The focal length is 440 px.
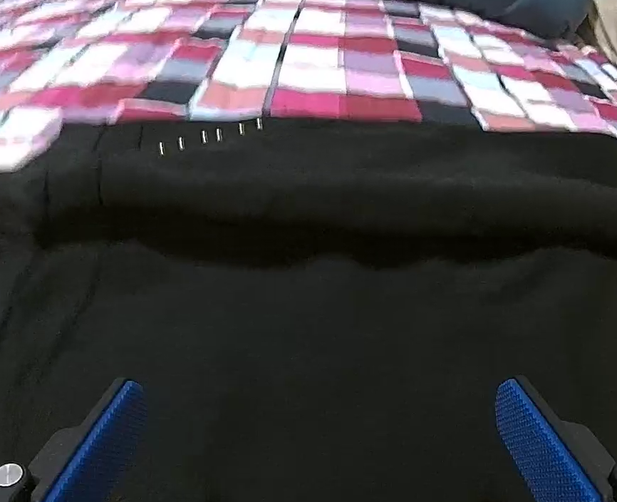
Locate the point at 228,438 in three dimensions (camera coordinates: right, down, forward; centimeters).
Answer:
(-3.3, 7.6, 16.5)

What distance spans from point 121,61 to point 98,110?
0.134 metres

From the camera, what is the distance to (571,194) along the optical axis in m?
0.235

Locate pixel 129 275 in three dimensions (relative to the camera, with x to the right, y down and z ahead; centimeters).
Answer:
(-9.5, 1.3, 21.7)

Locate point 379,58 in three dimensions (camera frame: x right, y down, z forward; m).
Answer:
(0.085, -0.235, 0.491)

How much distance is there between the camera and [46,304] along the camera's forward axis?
0.197 metres

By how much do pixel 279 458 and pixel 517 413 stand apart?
99 millimetres

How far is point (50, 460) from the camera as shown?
71 mm

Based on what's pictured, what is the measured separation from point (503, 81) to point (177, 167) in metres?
0.450

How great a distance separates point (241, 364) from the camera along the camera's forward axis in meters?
0.189

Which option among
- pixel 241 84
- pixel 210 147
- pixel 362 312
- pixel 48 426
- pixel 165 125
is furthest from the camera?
pixel 241 84

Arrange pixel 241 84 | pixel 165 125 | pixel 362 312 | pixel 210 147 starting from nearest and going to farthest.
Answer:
1. pixel 362 312
2. pixel 210 147
3. pixel 165 125
4. pixel 241 84

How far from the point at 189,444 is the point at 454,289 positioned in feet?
0.499

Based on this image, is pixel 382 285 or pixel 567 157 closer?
pixel 382 285

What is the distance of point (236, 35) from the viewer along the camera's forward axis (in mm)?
525

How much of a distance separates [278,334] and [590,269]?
194 mm

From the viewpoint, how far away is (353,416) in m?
0.175

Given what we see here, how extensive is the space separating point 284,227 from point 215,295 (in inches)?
1.98

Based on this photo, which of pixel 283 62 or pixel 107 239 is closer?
pixel 107 239

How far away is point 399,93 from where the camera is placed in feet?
1.392

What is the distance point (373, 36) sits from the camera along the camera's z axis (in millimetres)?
548

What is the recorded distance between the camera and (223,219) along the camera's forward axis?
225 millimetres
